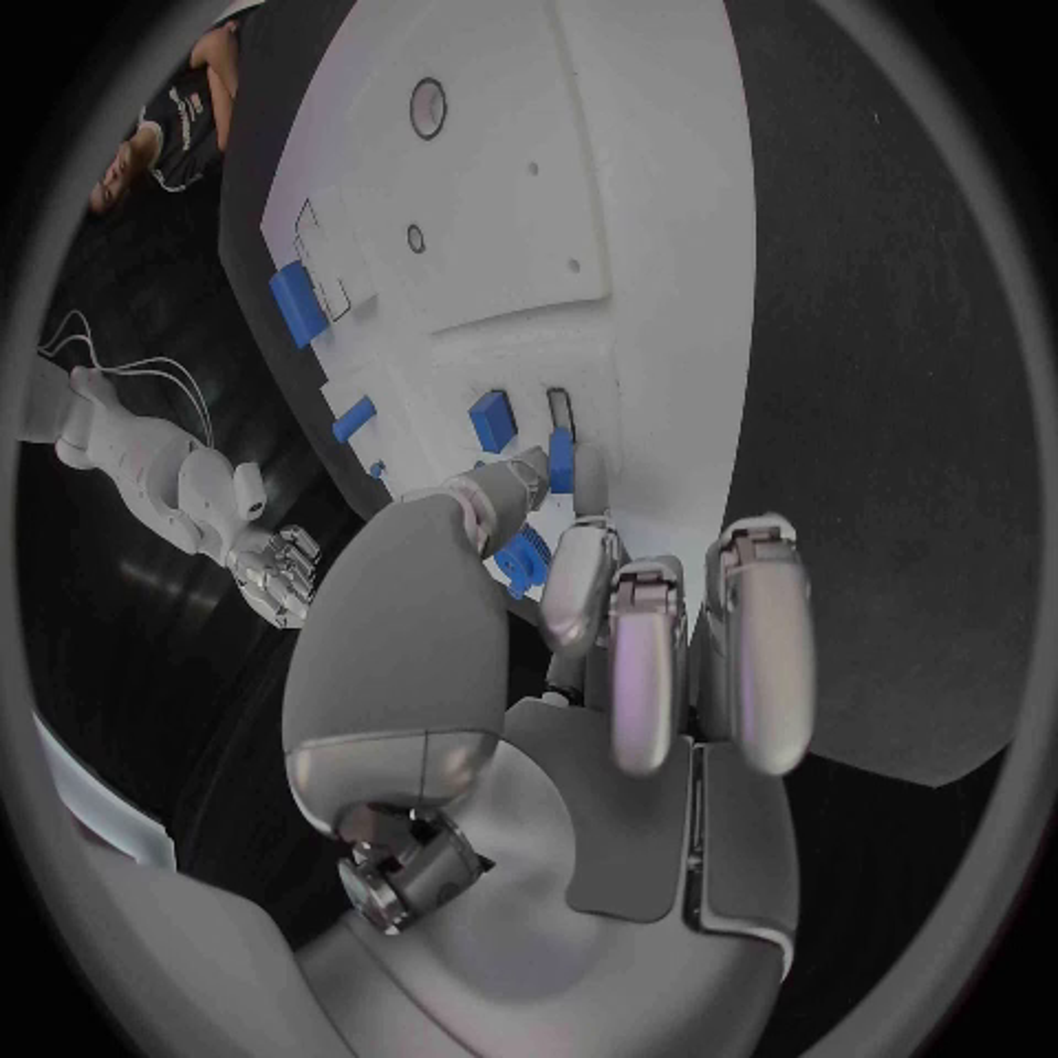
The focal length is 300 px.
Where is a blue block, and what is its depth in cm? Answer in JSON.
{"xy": [494, 419], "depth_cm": 14.5}
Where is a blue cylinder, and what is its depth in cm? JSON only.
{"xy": [362, 408], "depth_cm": 21.6}
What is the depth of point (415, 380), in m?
0.195
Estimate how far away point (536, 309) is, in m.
0.116
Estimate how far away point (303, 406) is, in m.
0.399
